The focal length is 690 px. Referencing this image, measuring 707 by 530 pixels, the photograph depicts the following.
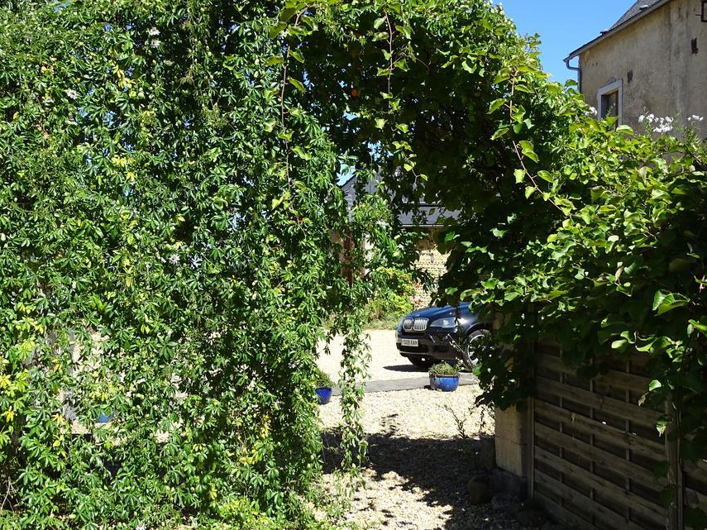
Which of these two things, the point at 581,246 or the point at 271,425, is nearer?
the point at 581,246

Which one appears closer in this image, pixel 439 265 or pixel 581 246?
pixel 581 246

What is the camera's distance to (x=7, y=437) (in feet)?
13.3

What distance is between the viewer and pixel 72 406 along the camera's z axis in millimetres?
4223

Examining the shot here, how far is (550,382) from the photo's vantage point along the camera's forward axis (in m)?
4.73

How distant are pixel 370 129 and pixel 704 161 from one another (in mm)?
2103

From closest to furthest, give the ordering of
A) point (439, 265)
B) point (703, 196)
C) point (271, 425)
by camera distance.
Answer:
1. point (703, 196)
2. point (271, 425)
3. point (439, 265)

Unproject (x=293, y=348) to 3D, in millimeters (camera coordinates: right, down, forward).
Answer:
(-383, 530, 4401)

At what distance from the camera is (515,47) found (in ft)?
14.6

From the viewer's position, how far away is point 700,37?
36.3 ft

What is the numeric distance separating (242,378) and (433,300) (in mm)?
1644

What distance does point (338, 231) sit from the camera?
15.4ft

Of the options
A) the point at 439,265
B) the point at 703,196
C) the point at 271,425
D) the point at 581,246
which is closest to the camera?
the point at 703,196

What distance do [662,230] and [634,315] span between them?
493 millimetres

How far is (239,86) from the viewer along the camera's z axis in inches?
175

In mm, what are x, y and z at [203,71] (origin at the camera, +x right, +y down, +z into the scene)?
(-954, -1235, 4393)

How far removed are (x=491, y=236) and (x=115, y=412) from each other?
9.02 ft

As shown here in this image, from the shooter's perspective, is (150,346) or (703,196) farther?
(150,346)

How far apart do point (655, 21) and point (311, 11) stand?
32.6 feet

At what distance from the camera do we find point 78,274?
163 inches

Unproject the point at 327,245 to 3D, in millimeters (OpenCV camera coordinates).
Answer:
(-176, -133, 4615)

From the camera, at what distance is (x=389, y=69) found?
14.8 feet

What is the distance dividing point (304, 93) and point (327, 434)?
3725 millimetres
